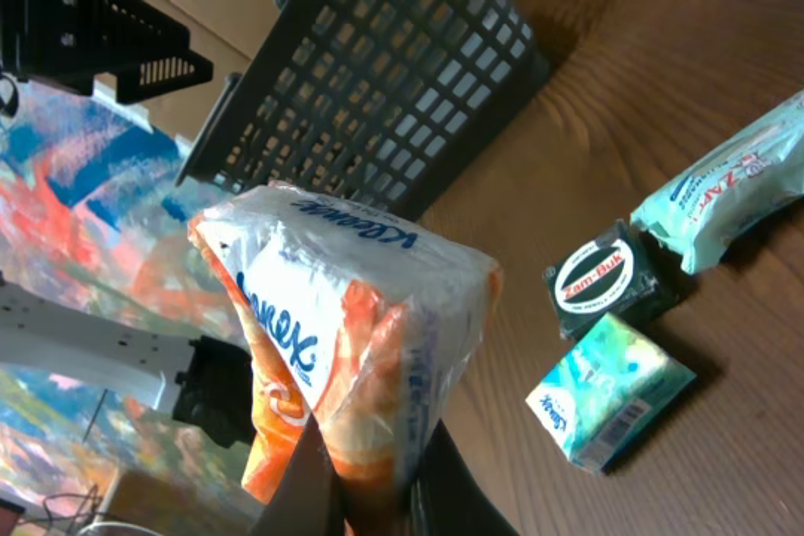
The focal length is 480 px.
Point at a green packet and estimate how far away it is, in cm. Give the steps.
Location: (617, 378)
Edges: (555, 440), (653, 342)
Span in pixels = √((653 − 555)² + (440 − 342)²) = 139 px
True span ≈ 7.3 cm
Distance = focal length × true span / span in pixels = 480 × 7.3 / 139 = 25.2 cm
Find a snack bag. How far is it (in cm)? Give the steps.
Location: (774, 163)
Edges: (729, 141), (777, 207)
Span in pixels = √((777 − 729)² + (207 − 141)²) = 82 px
True span ≈ 4.3 cm
Distance = focal length × true span / span in pixels = 480 × 4.3 / 82 = 25.2 cm
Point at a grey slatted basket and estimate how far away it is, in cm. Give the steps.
Location: (384, 87)
Edges: (215, 109), (518, 109)
Span in pixels = 518 − 215 = 303 px
True span ≈ 34.0 cm
Distance = focal length × true span / span in pixels = 480 × 34.0 / 303 = 53.9 cm
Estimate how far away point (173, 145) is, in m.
0.98
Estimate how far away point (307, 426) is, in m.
0.08
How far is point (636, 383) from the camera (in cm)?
24.3
